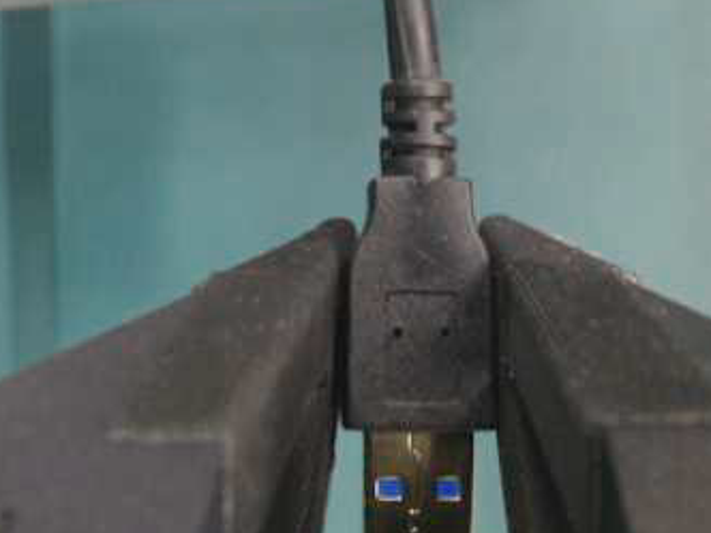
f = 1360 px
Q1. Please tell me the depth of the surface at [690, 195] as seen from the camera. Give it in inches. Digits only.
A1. 9.0

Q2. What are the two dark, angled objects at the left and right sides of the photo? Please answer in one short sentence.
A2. They are the fingers of the gripper.

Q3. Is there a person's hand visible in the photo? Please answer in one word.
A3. No

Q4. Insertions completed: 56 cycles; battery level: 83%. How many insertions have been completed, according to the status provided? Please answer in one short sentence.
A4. A total of 56 insertion cycles have been completed.

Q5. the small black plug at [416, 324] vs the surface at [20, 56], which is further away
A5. surface at [20, 56]

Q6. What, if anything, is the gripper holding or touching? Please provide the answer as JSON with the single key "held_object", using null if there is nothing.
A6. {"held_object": "black USB connector"}

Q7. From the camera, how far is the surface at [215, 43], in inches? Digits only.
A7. 8.4

